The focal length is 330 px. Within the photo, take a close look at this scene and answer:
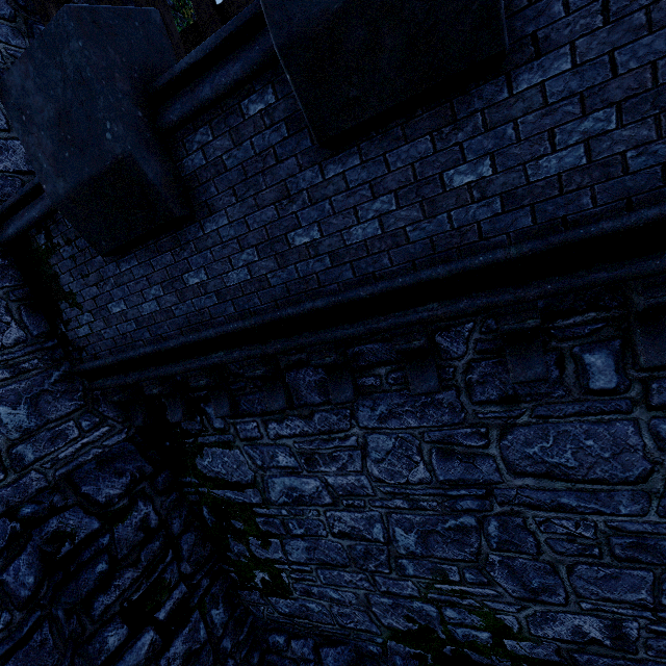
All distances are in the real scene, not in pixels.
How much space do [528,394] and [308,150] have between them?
3.22 metres

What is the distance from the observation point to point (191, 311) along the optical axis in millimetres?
4062

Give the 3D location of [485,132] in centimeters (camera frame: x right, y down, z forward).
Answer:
(112, -147, 244)

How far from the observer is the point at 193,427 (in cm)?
559

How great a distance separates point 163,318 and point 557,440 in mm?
4778

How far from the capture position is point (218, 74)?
9.80 ft

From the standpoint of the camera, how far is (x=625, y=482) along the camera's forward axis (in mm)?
3389

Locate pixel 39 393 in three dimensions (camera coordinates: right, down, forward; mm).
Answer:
(-4418, 915, 5004)

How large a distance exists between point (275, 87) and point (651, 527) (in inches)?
222

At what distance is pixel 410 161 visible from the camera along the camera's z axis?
2.68 metres

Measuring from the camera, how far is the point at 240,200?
3.33m

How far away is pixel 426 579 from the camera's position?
15.9ft

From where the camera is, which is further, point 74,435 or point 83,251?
point 74,435

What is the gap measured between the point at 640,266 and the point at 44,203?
6.37m

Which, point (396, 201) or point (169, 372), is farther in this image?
point (169, 372)

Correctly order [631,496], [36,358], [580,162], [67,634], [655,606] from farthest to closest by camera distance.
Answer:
[36,358], [67,634], [655,606], [631,496], [580,162]

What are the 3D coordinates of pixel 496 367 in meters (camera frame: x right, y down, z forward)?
(1.71, 0.36, 3.47)

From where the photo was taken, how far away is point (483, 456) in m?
3.86

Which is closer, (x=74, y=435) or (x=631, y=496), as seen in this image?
(x=631, y=496)

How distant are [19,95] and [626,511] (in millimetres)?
7415

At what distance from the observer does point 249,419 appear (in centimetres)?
505

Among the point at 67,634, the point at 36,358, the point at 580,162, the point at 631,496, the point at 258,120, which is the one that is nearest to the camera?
the point at 580,162

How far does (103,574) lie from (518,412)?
614 cm
